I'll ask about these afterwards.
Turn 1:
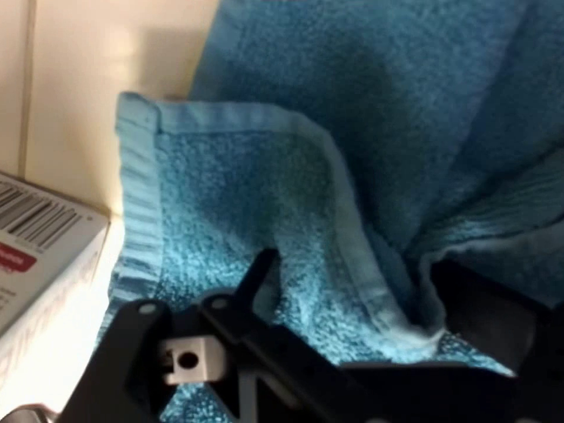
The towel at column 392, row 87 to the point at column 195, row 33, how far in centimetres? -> 6.2 cm.
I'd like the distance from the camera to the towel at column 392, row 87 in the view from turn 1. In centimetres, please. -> 12.7 cm.
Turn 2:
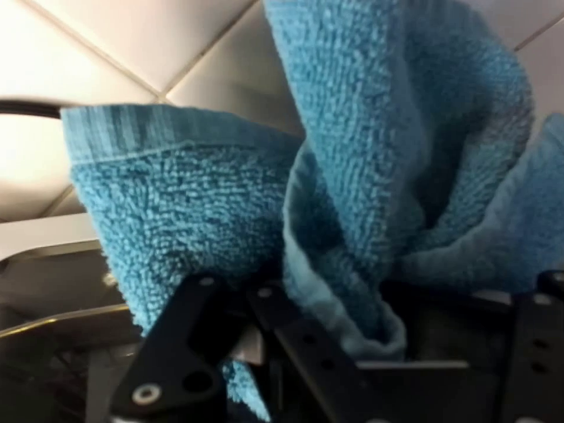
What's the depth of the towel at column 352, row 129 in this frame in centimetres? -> 11.6 cm.
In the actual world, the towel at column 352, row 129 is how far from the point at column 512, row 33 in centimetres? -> 14.7 cm.
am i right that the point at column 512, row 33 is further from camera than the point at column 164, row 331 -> Yep.
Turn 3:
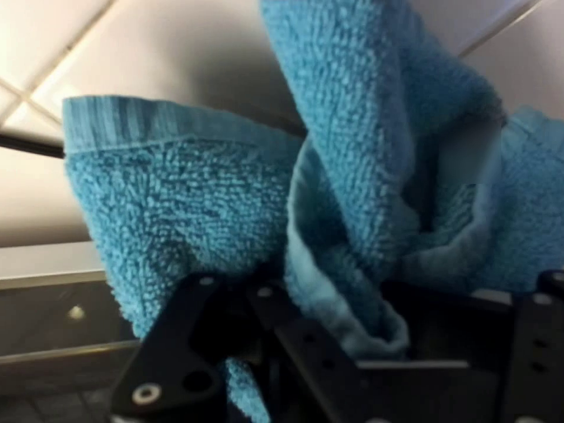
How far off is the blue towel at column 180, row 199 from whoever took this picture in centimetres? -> 12.7 cm.
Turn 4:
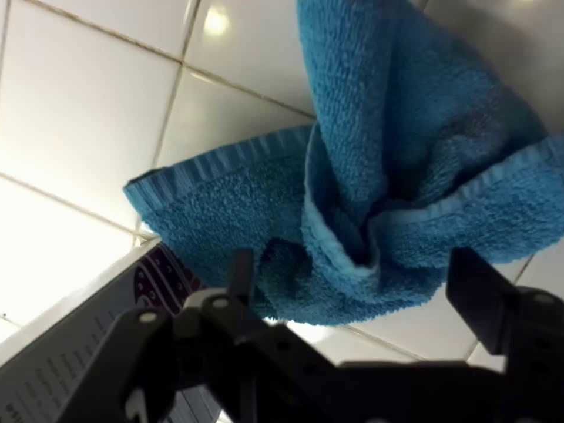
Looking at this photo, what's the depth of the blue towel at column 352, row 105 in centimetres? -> 17.1 cm.
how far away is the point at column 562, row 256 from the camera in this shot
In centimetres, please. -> 23.7 cm.
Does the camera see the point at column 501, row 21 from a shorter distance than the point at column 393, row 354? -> Yep.
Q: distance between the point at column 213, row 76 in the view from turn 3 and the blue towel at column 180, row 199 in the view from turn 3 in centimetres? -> 7.2 cm.
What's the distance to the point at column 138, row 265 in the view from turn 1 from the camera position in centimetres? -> 14.6 cm.
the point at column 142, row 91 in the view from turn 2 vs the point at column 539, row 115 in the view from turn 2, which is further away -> The point at column 539, row 115 in the view from turn 2.
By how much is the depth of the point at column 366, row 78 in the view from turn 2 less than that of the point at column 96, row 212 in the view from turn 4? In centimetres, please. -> 17.1 cm.
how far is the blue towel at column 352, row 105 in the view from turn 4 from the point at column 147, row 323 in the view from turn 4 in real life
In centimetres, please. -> 11.3 cm.
